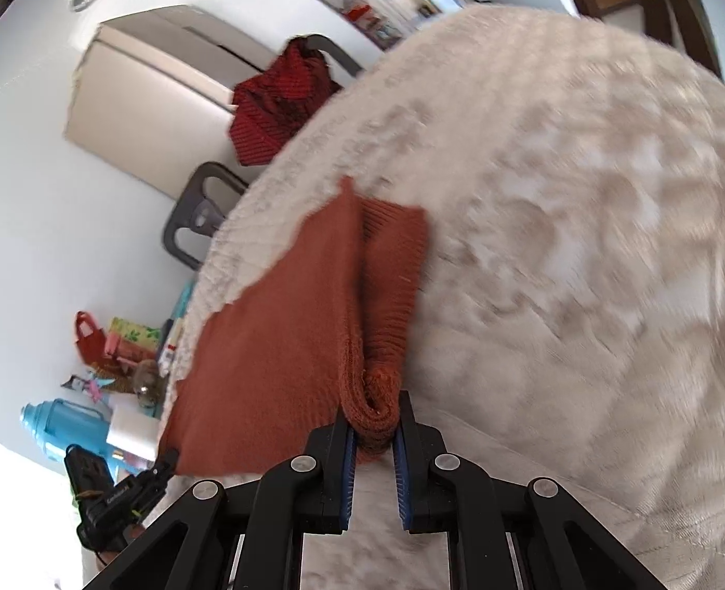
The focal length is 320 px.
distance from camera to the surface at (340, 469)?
~7.4 centimetres
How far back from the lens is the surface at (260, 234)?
~41.9 centimetres
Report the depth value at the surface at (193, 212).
~89.7 centimetres
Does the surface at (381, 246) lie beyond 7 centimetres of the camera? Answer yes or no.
Yes
